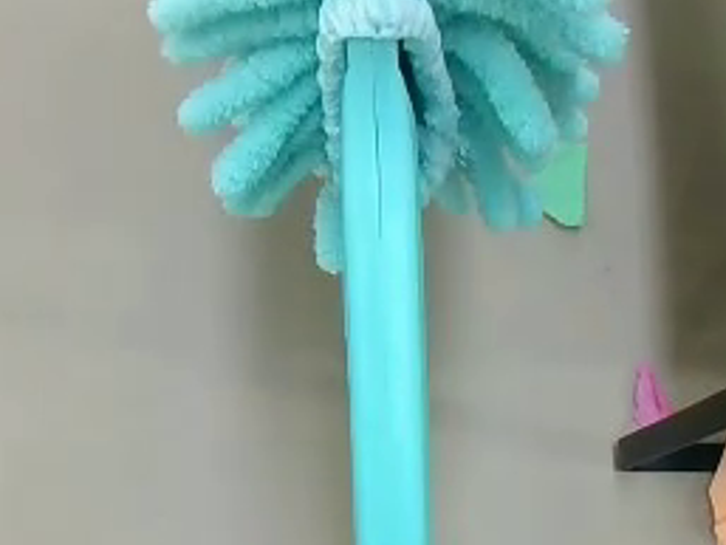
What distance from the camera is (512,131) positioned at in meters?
0.15

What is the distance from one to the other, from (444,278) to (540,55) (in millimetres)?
224

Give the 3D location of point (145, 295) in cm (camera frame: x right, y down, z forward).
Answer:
(-7.9, 0.7, 37.0)

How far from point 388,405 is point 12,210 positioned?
0.30 m

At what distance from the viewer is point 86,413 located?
0.36m

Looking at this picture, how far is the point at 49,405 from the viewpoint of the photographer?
361mm

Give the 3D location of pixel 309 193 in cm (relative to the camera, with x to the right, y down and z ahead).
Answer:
(-1.9, -2.9, 37.6)

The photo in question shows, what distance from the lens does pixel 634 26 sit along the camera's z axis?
1.276 feet

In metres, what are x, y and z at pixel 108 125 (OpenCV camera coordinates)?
(-0.097, -0.059, 0.390)

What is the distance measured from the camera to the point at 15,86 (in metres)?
0.40

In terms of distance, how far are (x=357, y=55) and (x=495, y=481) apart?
0.790 feet

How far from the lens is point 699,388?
350 millimetres

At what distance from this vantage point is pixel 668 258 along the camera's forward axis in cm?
36.3

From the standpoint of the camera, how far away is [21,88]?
398 mm

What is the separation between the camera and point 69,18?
405 mm
